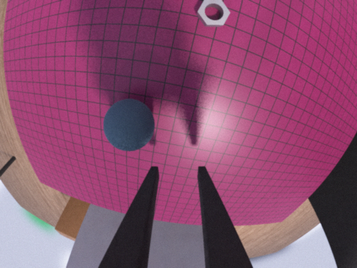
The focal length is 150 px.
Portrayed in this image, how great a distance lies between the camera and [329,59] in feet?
0.282

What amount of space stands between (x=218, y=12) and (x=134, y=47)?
0.068 m

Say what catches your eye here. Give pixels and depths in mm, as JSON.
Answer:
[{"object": "nut", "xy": [216, 5], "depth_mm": 76}, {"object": "ball", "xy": [128, 124], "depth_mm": 94}]

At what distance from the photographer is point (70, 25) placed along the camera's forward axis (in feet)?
0.276

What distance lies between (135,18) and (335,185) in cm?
55.1

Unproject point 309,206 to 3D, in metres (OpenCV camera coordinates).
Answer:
(2.173, 1.204, 1.663)

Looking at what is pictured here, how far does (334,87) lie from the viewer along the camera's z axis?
0.327ft

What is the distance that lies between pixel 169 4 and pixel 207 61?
0.172 ft

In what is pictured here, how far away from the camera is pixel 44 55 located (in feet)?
0.314

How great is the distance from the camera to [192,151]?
0.148m

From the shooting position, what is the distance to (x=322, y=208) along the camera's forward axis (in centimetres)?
26.7

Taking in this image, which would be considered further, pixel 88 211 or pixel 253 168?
pixel 88 211

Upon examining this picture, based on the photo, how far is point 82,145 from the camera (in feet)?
0.497

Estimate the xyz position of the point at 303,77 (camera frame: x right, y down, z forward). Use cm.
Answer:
(11.6, -5.3, 10.1)

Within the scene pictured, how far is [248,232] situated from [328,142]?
2.571 meters

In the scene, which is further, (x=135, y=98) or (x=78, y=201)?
(x=78, y=201)

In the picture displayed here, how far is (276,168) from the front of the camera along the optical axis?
16.0 cm

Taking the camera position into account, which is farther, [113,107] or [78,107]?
[78,107]
